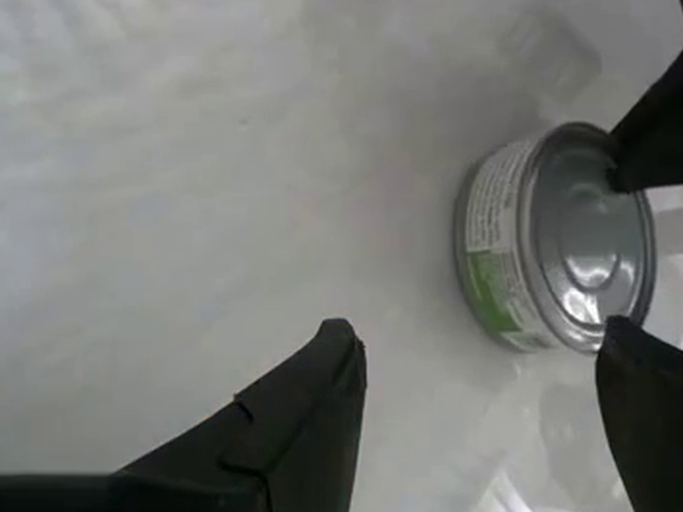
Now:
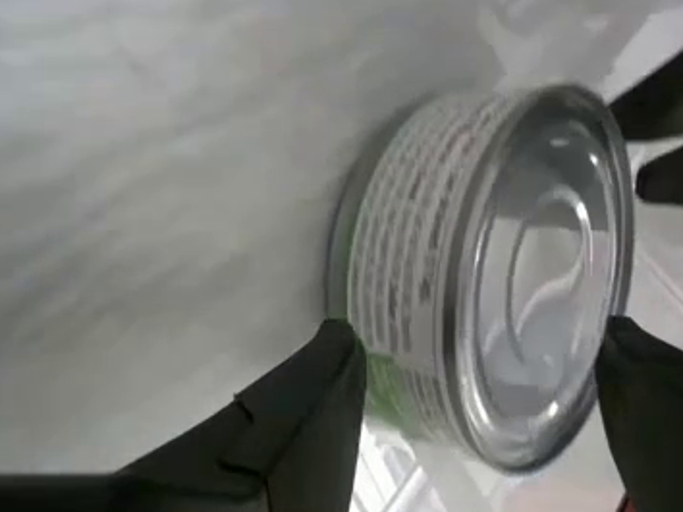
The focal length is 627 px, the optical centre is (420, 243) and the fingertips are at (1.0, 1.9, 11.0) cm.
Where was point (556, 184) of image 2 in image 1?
[576, 181]
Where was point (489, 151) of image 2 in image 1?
[525, 171]
